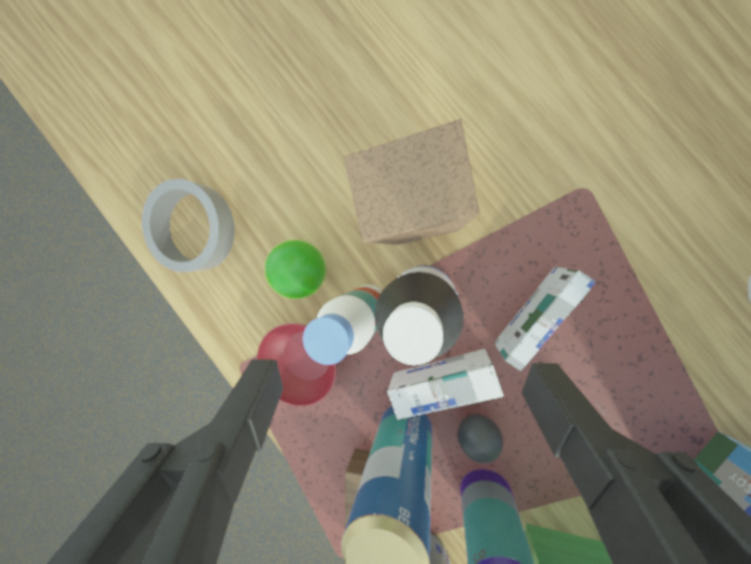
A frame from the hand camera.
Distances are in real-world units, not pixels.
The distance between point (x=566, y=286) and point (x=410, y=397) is 152 mm.
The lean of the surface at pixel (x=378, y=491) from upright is 0°.
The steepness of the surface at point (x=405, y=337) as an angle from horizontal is 0°.
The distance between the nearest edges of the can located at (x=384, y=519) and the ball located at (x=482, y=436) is 23 mm.
